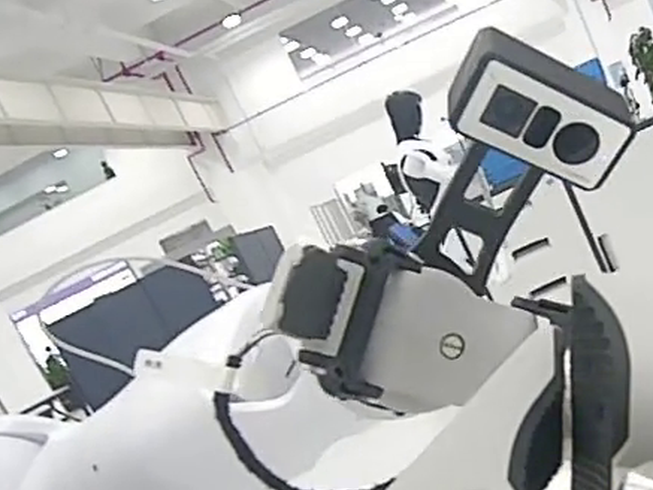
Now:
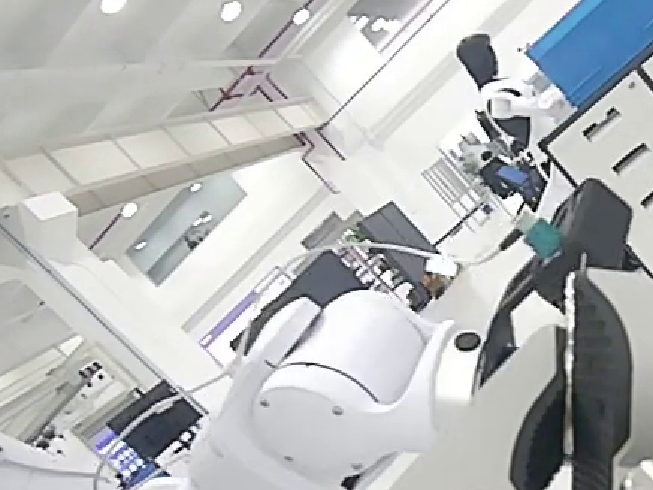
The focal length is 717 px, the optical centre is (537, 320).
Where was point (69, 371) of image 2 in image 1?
out of view
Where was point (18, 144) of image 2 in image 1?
out of view
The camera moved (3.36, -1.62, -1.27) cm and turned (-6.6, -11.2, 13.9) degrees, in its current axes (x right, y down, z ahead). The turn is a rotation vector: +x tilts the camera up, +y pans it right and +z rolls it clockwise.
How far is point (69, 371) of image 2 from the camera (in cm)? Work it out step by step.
Match in image 1: out of view, so can't triangulate
Depth by eye ≈ 547.4 cm
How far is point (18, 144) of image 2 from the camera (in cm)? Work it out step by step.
Match in image 1: out of view, so can't triangulate
Depth by eye ≈ 497.4 cm
